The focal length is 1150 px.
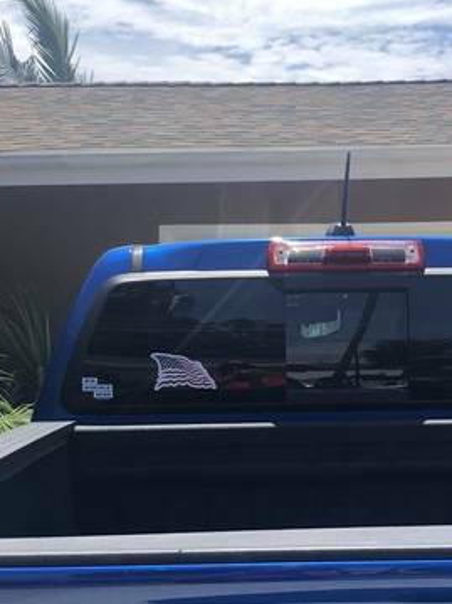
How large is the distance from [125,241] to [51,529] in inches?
351

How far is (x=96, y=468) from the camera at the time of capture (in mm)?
3408

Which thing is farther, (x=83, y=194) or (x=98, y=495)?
(x=83, y=194)

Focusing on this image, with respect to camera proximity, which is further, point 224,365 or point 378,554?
point 224,365

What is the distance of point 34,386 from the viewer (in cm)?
1086

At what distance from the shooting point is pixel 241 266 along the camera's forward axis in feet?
11.9

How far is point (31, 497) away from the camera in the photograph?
2.93 metres

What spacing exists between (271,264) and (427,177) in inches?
296

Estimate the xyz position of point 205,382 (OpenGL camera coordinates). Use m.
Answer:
(-0.06, -0.25, -3.54)

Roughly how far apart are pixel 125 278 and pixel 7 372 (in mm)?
7748

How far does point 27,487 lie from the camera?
290 cm

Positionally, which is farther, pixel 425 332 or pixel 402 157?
pixel 402 157

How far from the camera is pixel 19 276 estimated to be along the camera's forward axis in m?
11.8

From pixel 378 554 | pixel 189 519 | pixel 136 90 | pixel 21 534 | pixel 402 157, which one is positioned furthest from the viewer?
pixel 136 90

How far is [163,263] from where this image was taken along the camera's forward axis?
3653mm

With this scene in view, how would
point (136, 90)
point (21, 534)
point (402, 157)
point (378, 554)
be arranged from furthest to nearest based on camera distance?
point (136, 90), point (402, 157), point (21, 534), point (378, 554)

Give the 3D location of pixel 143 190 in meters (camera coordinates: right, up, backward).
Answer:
(-0.81, 1.08, -11.63)

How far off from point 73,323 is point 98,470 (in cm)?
47

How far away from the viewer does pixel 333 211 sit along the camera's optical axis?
37.4 feet

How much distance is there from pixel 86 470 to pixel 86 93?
10890 millimetres

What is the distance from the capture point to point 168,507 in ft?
11.1

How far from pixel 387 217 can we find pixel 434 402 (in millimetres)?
8144

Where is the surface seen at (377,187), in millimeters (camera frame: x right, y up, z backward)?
(1503, 1128, -11491)
